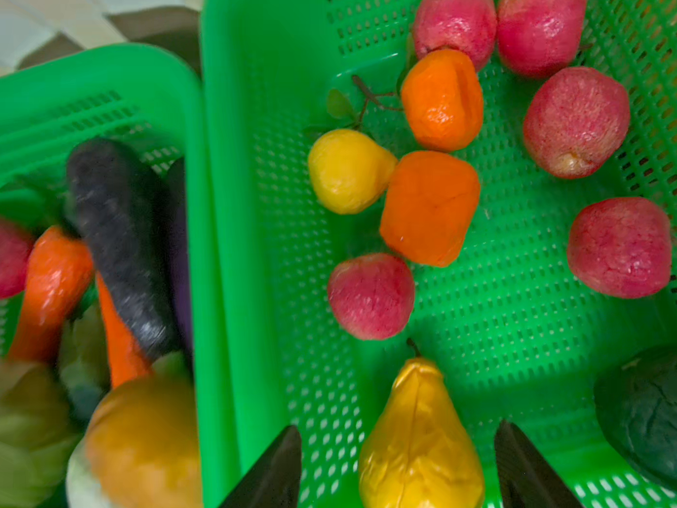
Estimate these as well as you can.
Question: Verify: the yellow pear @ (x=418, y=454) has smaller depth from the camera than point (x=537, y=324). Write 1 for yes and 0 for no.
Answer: 1

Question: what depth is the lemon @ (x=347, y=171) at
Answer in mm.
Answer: 207 mm.

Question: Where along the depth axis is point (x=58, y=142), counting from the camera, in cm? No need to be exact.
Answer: 27 cm.

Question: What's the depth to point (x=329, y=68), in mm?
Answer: 270 mm.

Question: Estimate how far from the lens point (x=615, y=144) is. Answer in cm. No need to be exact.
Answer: 17 cm.

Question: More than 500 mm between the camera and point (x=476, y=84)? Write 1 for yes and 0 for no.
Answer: 0

